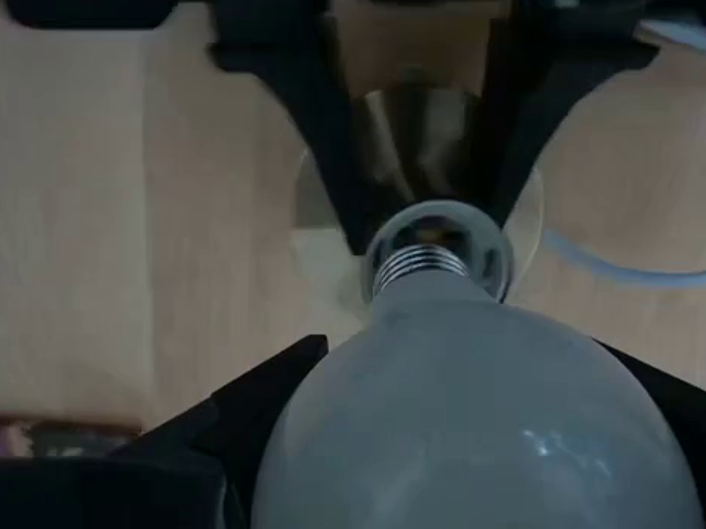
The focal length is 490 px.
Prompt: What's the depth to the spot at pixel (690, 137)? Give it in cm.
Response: About 18.8 centimeters.

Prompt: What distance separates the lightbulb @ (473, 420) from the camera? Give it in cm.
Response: Somewhere near 6.3 centimeters.

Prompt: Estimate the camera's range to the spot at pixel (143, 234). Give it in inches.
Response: Estimated at 8.5 inches.

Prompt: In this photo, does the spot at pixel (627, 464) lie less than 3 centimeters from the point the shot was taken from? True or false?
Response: False.

